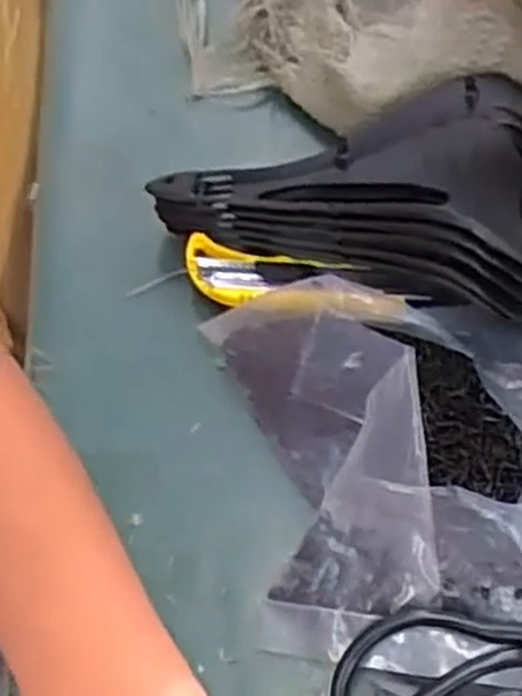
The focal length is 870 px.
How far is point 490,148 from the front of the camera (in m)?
0.536

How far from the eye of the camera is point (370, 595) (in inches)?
16.86

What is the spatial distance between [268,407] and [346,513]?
3.26 inches

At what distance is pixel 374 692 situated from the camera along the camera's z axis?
0.415 metres

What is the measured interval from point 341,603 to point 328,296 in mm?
181

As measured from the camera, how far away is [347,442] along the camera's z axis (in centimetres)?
47.9

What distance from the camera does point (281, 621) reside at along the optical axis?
44.4cm

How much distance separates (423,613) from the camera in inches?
16.30

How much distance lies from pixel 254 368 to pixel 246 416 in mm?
30

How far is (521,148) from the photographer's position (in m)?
0.542

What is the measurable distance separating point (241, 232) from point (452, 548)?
23.6cm

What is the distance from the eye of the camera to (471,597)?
0.414m

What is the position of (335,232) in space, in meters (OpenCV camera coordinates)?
(0.045, -0.064, 0.514)

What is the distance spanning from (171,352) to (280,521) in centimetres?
13.1

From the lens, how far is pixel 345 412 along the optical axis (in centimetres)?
47.6

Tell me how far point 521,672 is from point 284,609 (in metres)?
0.128

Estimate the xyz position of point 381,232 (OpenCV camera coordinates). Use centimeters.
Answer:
(6.9, -6.2, 49.5)

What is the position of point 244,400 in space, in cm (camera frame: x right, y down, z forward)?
(-0.8, 3.3, 51.7)

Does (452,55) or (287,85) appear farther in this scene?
(287,85)
